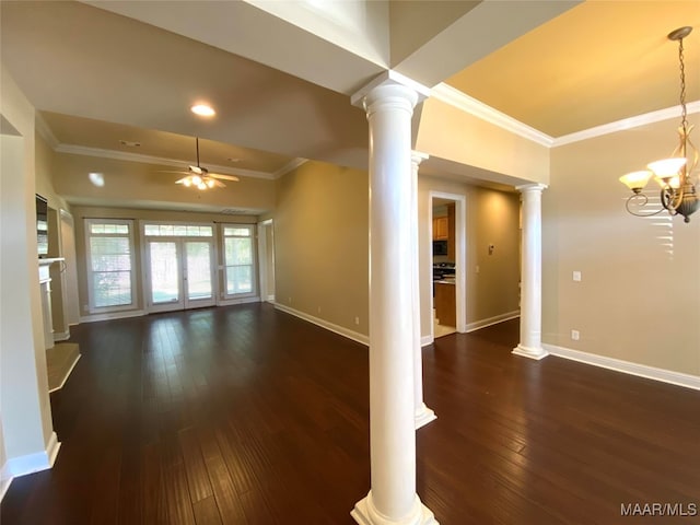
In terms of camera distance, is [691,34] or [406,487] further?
[691,34]

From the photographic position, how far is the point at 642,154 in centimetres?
320

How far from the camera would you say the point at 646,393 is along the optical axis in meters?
2.93

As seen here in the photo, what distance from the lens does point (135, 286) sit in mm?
6938

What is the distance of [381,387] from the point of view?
1514mm

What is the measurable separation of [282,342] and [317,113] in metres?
3.68

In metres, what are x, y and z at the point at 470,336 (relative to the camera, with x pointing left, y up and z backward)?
(-2.05, -1.25, -4.92)

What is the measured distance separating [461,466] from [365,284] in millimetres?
2780

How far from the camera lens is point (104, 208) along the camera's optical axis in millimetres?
6512

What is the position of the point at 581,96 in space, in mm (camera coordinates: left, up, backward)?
(-2123, 1521, -2662)

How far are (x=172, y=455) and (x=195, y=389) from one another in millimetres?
1071

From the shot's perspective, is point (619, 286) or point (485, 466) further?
point (619, 286)

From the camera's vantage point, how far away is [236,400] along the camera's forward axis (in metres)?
2.93

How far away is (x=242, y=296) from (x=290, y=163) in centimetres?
422

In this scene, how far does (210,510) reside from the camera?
170 cm

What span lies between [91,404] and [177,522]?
6.66 ft

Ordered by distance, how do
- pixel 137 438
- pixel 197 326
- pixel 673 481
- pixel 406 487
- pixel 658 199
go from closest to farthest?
pixel 406 487, pixel 673 481, pixel 137 438, pixel 658 199, pixel 197 326

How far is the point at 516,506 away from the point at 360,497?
2.98 ft

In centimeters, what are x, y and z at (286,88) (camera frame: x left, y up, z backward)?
(40, 109, -182)

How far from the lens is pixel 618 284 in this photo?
340 centimetres

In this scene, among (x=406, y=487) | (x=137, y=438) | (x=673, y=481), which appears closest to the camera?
(x=406, y=487)

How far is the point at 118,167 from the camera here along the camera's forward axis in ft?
18.3

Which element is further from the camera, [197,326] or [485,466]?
[197,326]
